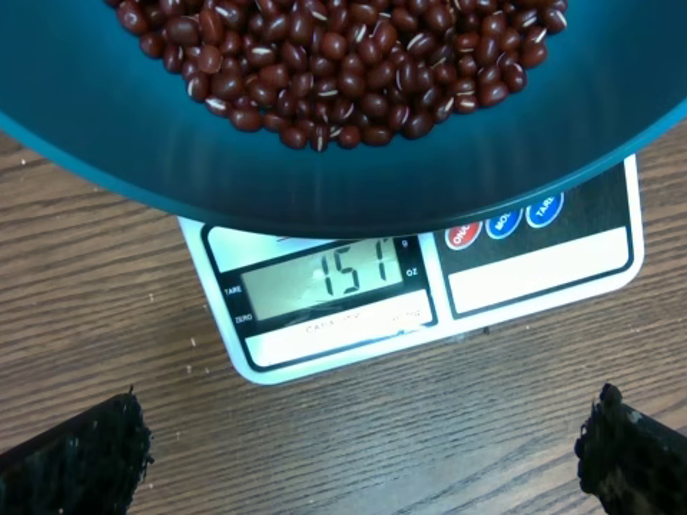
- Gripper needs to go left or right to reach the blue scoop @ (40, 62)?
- From what I can see, left.
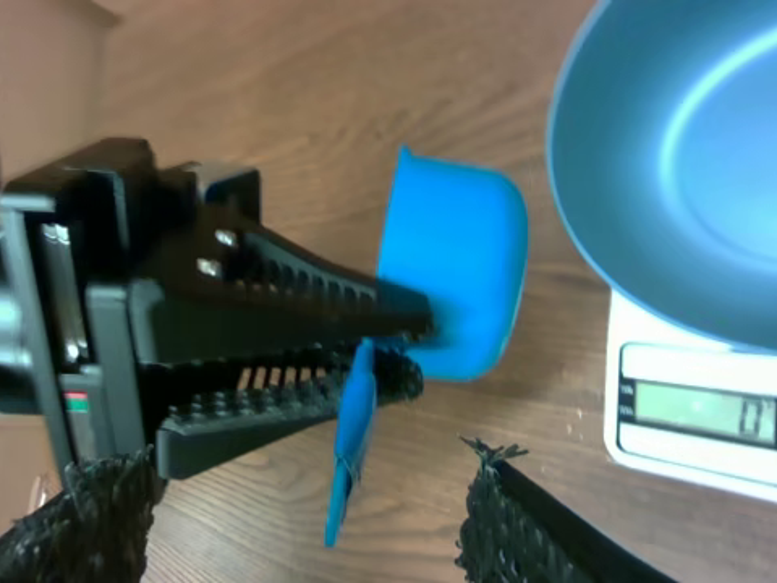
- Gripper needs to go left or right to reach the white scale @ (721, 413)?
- From what I can see, right.
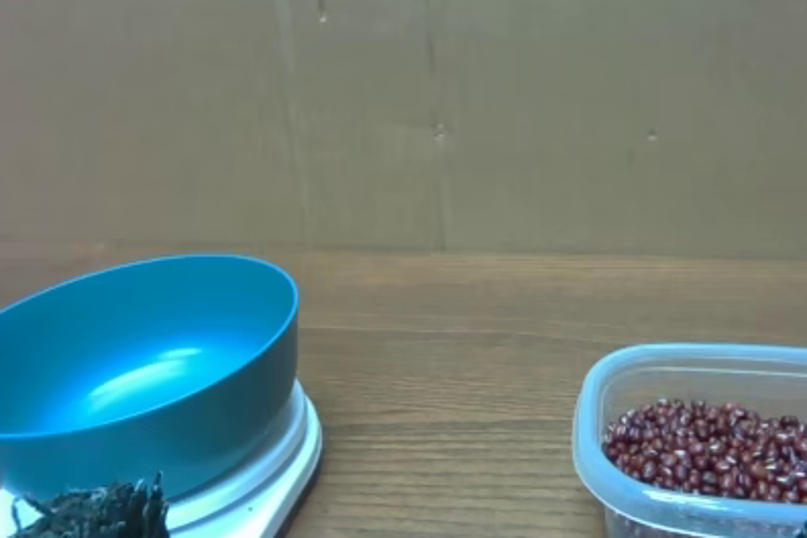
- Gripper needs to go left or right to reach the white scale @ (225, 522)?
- From what I can see, left.
